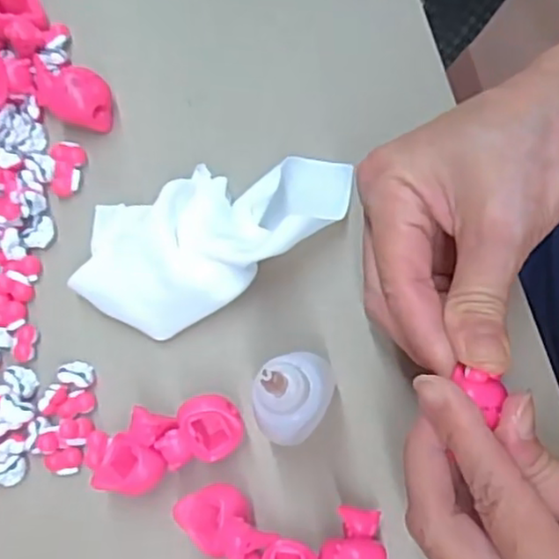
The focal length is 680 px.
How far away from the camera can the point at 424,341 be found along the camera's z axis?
0.729 feet

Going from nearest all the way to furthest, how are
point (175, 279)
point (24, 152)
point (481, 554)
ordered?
point (481, 554) → point (175, 279) → point (24, 152)

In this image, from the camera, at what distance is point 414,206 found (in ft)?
0.742

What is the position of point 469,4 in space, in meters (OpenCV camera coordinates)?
(0.196, -0.279, 0.711)

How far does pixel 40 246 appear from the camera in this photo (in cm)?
30.2

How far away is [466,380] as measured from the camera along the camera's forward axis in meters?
0.216

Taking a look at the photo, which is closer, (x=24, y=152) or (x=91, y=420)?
(x=91, y=420)

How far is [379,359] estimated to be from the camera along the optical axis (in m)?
0.271

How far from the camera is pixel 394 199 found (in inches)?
8.97

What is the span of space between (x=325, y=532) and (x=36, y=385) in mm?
131

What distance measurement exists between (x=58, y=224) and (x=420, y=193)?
0.534 feet

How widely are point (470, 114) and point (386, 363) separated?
0.330ft

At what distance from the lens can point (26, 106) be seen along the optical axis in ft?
1.040

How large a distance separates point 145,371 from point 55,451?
0.046 m

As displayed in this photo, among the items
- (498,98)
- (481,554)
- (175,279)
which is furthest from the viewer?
(175,279)

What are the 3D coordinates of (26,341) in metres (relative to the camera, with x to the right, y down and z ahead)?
(-0.103, 0.026, 0.289)

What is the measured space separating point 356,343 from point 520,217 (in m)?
0.087

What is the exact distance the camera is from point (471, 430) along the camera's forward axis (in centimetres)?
19.7

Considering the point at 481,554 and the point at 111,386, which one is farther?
the point at 111,386

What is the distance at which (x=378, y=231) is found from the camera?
0.229m

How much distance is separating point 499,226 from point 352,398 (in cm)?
9.4

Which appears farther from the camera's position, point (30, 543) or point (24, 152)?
point (24, 152)

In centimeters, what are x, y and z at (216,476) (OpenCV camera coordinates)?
(-2.4, 7.8, 26.6)
